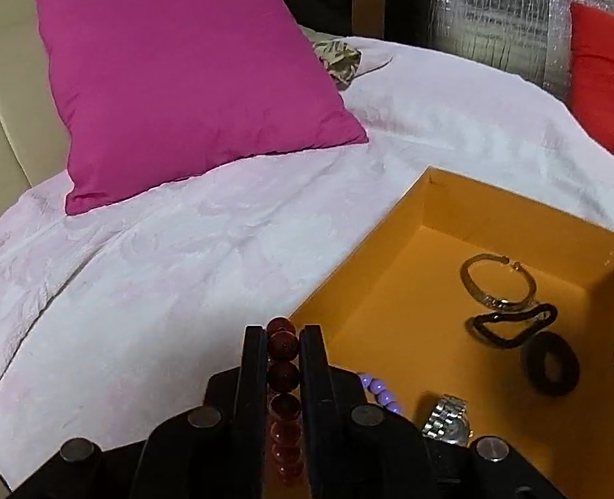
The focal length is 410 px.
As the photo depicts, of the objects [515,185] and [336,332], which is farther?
[515,185]

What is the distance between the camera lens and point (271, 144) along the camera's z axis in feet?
1.56

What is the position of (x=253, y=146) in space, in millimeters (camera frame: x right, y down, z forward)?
(-61, -121, 464)

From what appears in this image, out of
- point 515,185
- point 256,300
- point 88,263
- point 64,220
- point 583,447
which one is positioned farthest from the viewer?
point 515,185

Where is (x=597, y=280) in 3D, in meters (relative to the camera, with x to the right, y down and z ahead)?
(0.244, 0.028, 0.278)

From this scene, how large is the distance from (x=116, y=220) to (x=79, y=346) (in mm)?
156

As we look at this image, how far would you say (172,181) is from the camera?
1.418 ft

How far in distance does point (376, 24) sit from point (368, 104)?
38.5cm

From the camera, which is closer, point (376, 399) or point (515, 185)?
point (376, 399)

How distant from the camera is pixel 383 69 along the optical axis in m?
0.62

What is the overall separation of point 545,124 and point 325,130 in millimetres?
347

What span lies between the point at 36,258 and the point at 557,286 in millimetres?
476

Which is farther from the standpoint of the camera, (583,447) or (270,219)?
(270,219)

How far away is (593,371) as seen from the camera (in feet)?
0.73

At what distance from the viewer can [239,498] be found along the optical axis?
64 millimetres

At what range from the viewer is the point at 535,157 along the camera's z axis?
0.51 metres

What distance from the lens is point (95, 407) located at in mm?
230

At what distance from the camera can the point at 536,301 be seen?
0.28m

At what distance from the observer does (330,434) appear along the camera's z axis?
0.251 feet

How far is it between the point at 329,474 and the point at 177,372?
0.20 m

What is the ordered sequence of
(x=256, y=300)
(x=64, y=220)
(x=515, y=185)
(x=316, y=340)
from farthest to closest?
(x=515, y=185) → (x=64, y=220) → (x=256, y=300) → (x=316, y=340)

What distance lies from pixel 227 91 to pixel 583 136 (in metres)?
0.56

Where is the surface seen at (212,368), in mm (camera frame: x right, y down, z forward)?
(-60, 77, 250)
